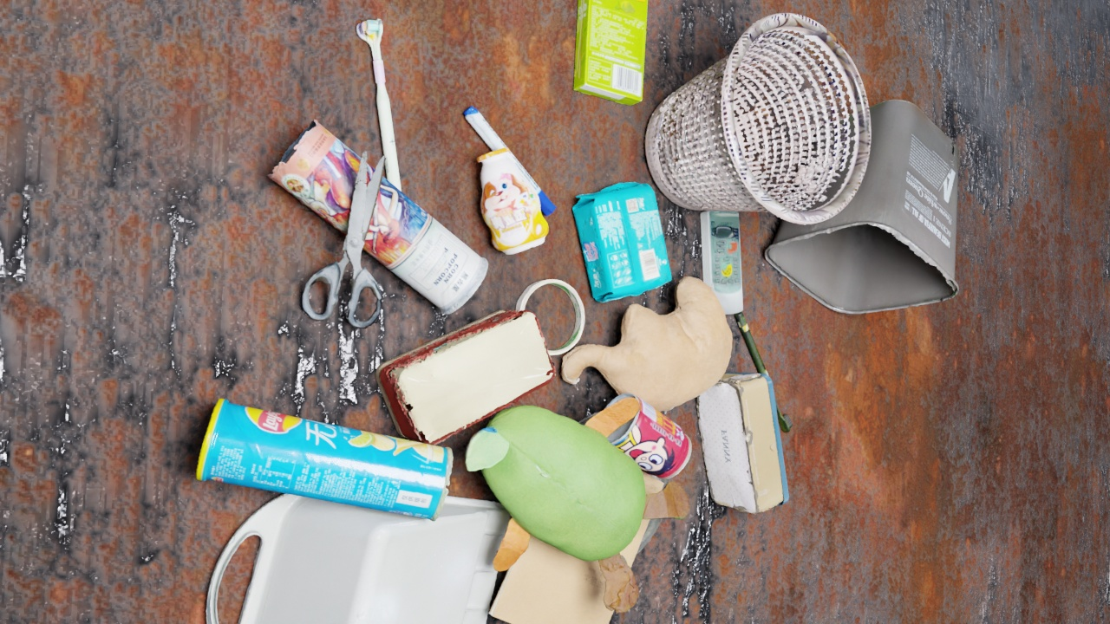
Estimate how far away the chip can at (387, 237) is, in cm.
76.9
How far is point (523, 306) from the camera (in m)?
0.89
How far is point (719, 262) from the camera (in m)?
1.02
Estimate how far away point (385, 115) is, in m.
0.79
